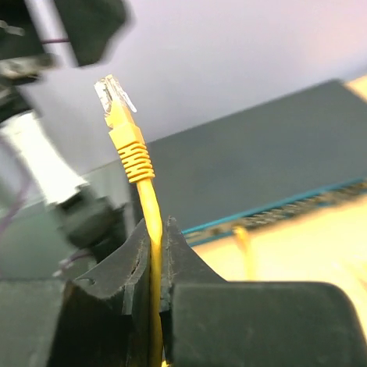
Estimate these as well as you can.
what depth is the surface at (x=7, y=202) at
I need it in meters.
about 0.719 m
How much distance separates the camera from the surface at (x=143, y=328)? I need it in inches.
about 3.0 in
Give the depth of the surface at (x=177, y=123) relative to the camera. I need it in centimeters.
about 75.3 cm
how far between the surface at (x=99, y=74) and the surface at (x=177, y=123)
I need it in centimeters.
about 21.2 cm
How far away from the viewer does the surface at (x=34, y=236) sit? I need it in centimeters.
about 66.3 cm
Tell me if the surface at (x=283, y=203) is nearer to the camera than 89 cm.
yep
